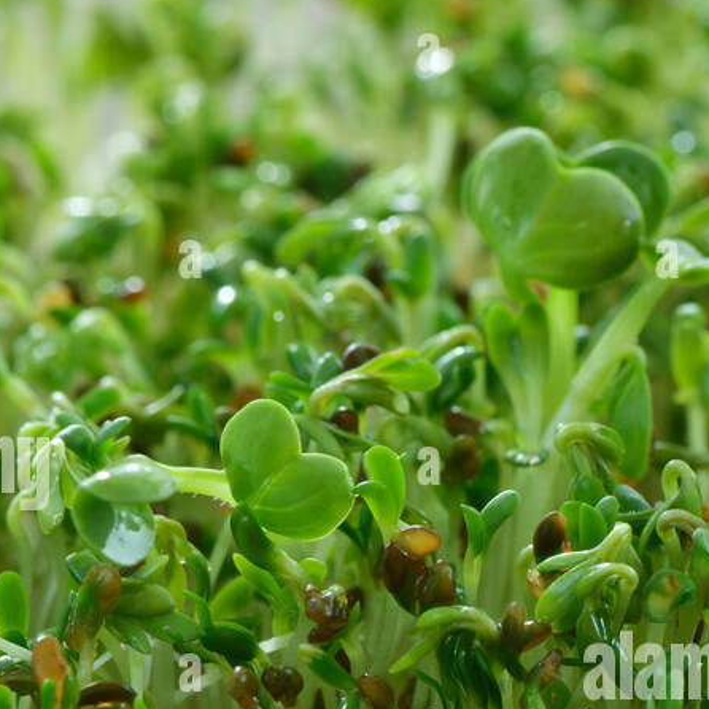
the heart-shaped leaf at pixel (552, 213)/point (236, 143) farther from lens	Point (236, 143).
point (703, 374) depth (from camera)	22 centimeters.
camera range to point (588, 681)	20 centimeters.
